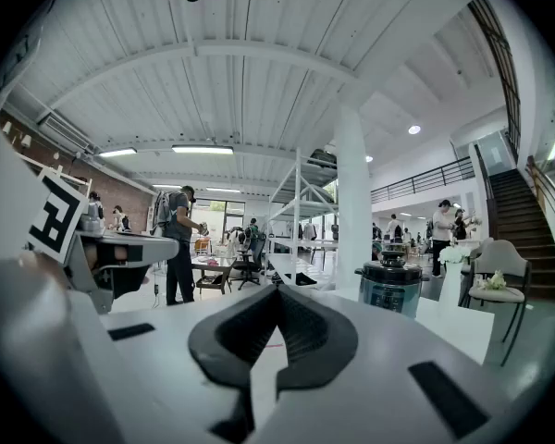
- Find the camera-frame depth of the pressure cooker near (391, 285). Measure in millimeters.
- 366 mm
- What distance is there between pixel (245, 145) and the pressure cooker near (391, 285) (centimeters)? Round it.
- 306 cm
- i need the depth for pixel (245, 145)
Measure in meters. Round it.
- 2.62 m
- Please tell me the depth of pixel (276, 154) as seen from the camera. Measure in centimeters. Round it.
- 272 cm
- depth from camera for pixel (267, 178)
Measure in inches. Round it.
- 171 in
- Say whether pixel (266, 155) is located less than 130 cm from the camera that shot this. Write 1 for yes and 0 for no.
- 0
